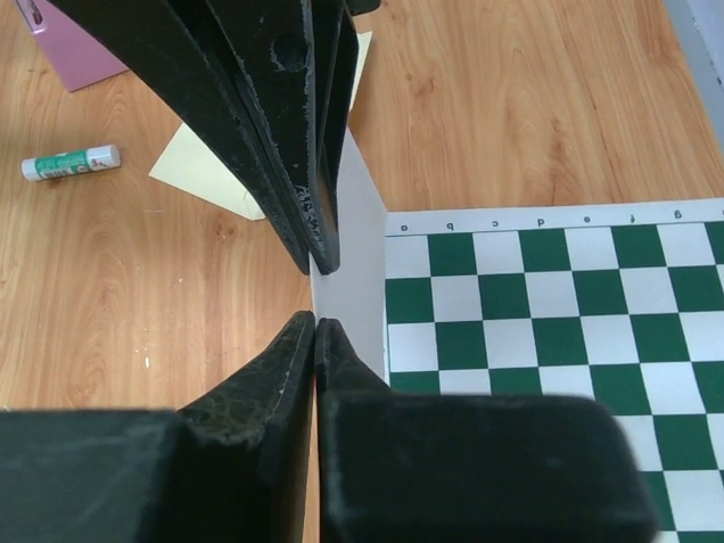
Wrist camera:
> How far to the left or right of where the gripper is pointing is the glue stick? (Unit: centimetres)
20.7 centimetres to the left
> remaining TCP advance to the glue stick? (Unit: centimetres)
~26.8 centimetres
